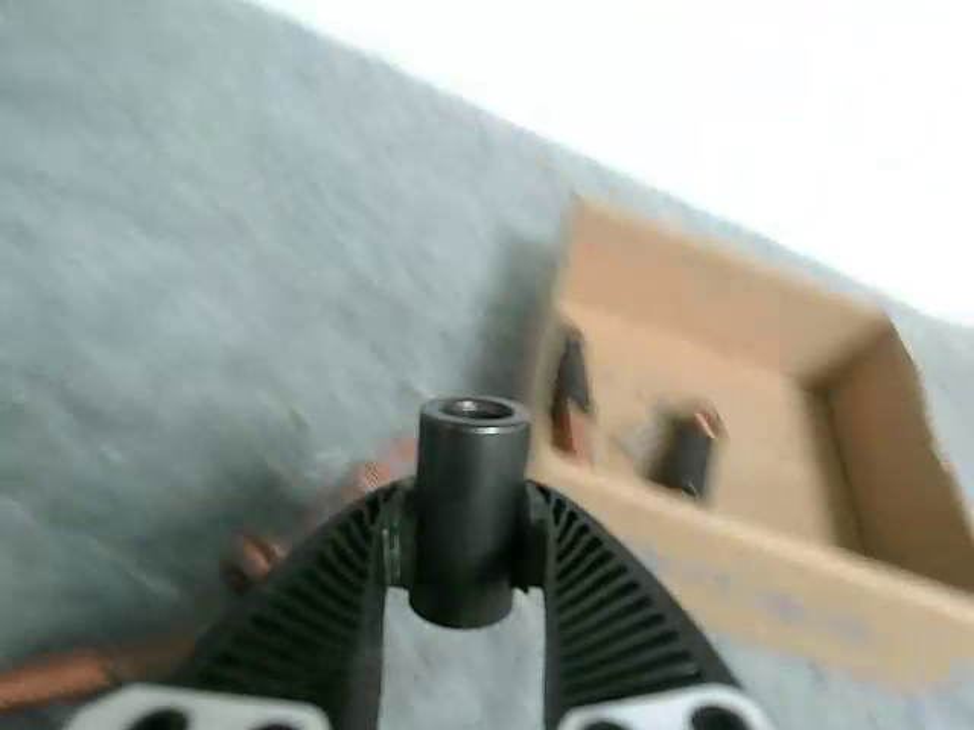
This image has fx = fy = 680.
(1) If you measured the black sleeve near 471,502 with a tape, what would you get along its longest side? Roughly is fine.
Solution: 4 centimeters
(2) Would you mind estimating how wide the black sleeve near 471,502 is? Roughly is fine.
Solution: 2 centimeters
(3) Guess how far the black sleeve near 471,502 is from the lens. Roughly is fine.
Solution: 11 centimeters
